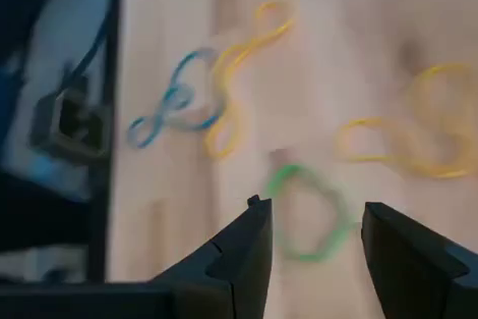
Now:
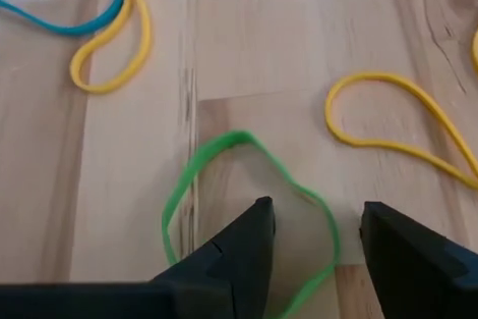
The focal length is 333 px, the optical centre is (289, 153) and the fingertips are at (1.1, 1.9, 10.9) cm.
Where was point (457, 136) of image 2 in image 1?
[408, 147]
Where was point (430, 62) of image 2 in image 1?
[393, 107]
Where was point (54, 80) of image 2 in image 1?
[194, 156]
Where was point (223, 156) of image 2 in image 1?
[284, 180]
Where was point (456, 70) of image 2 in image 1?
[407, 109]
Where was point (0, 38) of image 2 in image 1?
[166, 137]
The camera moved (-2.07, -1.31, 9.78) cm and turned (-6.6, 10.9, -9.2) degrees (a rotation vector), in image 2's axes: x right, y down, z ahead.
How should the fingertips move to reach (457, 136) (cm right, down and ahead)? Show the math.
Match in image 1: (408, 147)
Lens distortion: small
With the camera's turn undone = (408, 147) rotated by (6.6, -10.9, 9.2) degrees = (343, 123)
Disparity in x = 343 - 457 = -114 px
Pixels from centre = 343 - 289 = 54 px
Depth = (focal length * move right - pixels from centre * move ahead) / disparity = (333 * (-2.07) - 54 * 9.78) / (-114) = (-689.31 - 528.12) / (-114) = -1217.43 / (-114) = 10.7 cm
Right of the camera = (x - centre x) * depth / focal length = (457 - 289) * 10.7 / 333 = 5.4 cm
Down from the camera = (y - centre y) * depth / focal length = (136 - 153) * 10.7 / 333 = -0.5 cm
From the fingertips = (right, down, depth) - fingertips = (5.4, -0.5, 10.7) - (1.1, 1.9, 10.9) = (4.3, -2.4, -0.2) cm
Would closing now pinch that exact spot? no
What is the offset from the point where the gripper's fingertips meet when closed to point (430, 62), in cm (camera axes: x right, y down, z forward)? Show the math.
Match in image 1: (393, 107)
Lens distortion: small
With the camera's turn undone = (393, 107) rotated by (6.6, -10.9, 9.2) degrees = (337, 82)
Disparity in x = 337 - 430 = -93 px
Pixels from centre = 337 - 289 = 48 px
Depth = (focal length * move right - pixels from centre * move ahead) / disparity = (333 * (-2.07) - 48 * 9.78) / (-93) = (-689.31 - 469.44) / (-93) = -1158.75 / (-93) = 12.5 cm
Right of the camera = (x - centre x) * depth / focal length = (430 - 289) * 12.5 / 333 = 5.3 cm
Down from the camera = (y - centre y) * depth / focal length = (62 - 153) * 12.5 / 333 = -3.4 cm
From the fingertips = (right, down, depth) - fingertips = (5.3, -3.4, 12.5) - (1.1, 1.9, 10.9) = (4.2, -5.3, 1.6) cm
Would closing now pinch that exact spot? no
